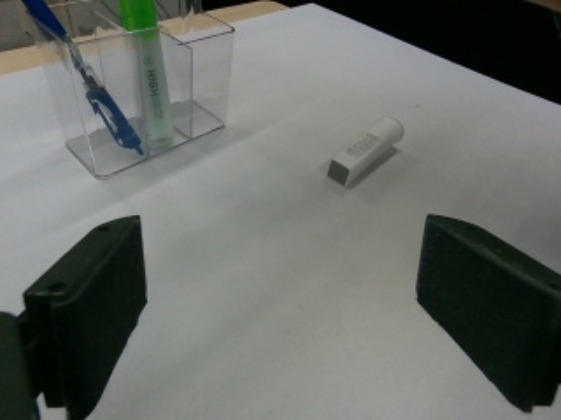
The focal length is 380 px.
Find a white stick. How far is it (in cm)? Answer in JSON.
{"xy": [367, 151], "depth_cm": 30.9}
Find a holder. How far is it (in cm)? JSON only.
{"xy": [205, 79], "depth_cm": 29.4}
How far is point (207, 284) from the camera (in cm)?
22.8
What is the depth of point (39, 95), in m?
0.349
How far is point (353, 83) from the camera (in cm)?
43.9
